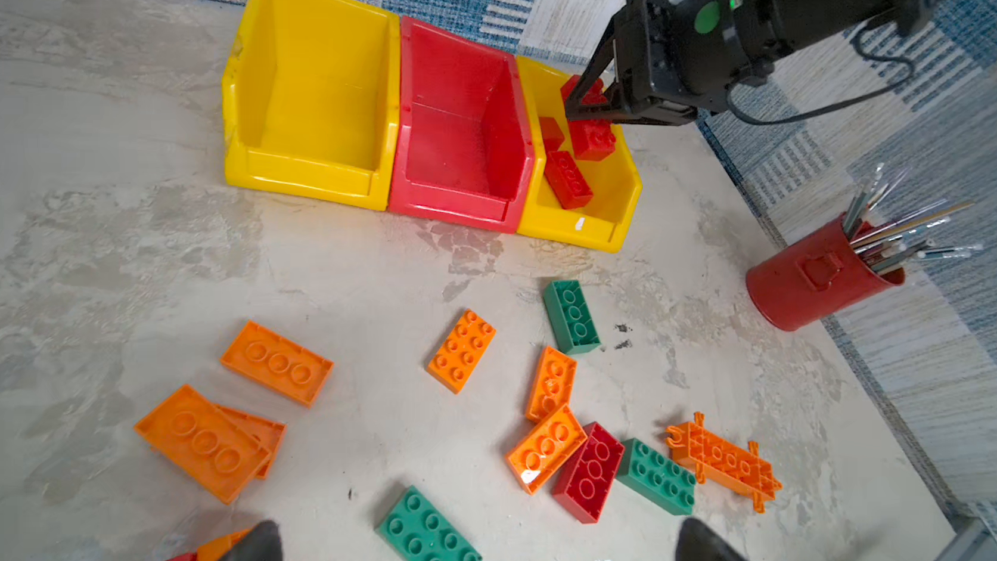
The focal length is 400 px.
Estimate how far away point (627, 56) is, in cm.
26.5
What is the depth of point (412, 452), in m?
0.29
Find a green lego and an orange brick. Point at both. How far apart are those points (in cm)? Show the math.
Green lego: at (577, 338), depth ~ 36.4 cm
Orange brick: at (263, 355), depth ~ 27.0 cm
Difference across the image ~ 23.4 cm
Depth difference = 36.4 - 27.0 = 9.4 cm
Distance = sqrt(difference across the image**2 + depth difference**2) = sqrt(23.4**2 + 9.4**2) = 25.2 cm
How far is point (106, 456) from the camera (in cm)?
22.9
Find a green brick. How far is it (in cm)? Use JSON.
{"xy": [418, 532], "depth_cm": 25.1}
